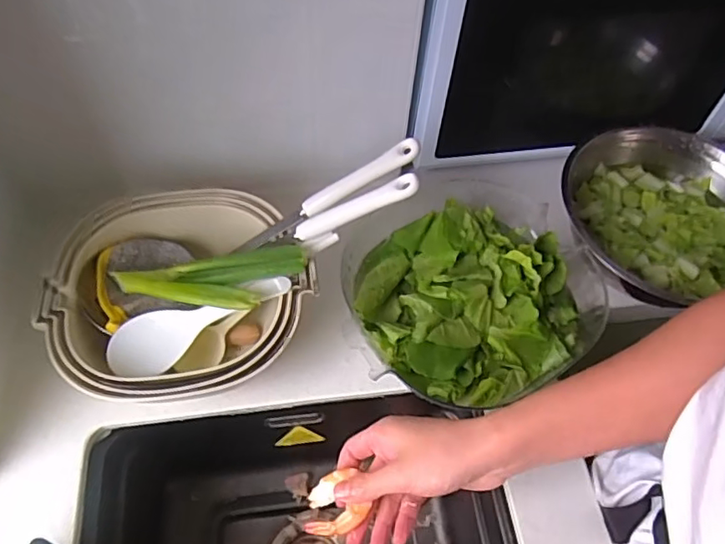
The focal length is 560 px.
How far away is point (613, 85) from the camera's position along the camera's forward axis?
2.524 ft

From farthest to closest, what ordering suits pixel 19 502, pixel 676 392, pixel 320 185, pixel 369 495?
pixel 320 185, pixel 19 502, pixel 369 495, pixel 676 392

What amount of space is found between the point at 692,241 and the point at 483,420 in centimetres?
40.6

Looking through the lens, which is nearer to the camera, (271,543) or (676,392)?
(676,392)

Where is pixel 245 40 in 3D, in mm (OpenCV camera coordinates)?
(-113, -225, 546)

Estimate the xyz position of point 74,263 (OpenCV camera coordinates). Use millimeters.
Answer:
(-282, -9, 551)

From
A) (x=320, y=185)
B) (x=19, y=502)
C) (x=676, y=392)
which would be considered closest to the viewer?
(x=676, y=392)

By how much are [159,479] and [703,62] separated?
86.4 centimetres

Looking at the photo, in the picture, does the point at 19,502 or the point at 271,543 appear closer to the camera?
the point at 19,502

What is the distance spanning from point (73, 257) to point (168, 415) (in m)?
0.18

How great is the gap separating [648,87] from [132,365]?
729 millimetres

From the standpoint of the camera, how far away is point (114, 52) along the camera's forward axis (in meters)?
0.55

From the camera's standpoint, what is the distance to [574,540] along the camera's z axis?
1.632 feet

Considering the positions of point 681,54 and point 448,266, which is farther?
point 681,54

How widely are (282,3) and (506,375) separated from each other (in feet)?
1.32

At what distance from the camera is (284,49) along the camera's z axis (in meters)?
0.56

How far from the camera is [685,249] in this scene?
649mm

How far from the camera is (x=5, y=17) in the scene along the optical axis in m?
0.51

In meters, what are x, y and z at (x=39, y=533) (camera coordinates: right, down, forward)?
(-0.281, 0.228, 0.489)

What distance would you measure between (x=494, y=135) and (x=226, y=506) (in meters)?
0.57

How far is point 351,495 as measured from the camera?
43.9 centimetres

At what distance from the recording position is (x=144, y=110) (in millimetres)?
592

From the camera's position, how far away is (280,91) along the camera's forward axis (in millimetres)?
594
